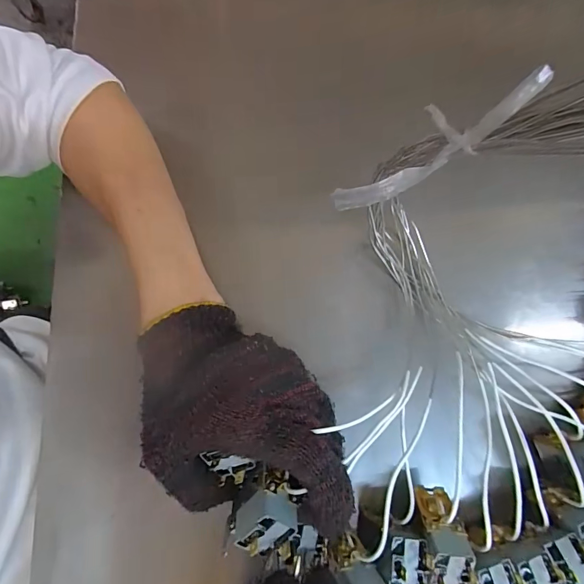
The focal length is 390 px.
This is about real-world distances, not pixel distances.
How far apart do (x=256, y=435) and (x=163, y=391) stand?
0.068 meters

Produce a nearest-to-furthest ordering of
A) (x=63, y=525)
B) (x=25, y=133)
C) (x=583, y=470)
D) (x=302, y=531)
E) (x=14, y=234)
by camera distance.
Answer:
(x=302, y=531) → (x=583, y=470) → (x=25, y=133) → (x=63, y=525) → (x=14, y=234)

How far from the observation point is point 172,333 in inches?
9.88

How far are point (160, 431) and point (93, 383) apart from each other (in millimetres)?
331

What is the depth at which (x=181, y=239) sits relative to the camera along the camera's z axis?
0.945 ft

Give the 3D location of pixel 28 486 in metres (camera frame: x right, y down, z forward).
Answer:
(-0.198, 0.146, 0.294)

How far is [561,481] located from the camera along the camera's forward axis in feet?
0.901

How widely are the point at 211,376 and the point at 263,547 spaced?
94 mm

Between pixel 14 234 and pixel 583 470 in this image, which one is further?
pixel 14 234

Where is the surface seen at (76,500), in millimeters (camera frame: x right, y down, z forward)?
(-255, 247, 463)

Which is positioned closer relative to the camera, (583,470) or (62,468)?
(583,470)

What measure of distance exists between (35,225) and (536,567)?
132.8 centimetres

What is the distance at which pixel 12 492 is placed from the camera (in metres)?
0.287

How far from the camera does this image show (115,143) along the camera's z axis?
29.0 centimetres

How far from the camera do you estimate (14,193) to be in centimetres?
110.1

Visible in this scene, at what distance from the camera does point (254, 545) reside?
200 mm

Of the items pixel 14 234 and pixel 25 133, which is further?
pixel 14 234

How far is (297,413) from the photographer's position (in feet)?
0.713

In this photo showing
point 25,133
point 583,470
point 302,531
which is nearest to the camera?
point 302,531

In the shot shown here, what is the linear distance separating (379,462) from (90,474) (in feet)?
1.245

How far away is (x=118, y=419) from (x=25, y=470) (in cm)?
21.4

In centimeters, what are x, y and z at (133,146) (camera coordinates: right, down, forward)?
(-12.1, -11.0, 29.8)

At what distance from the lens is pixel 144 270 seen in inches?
10.62
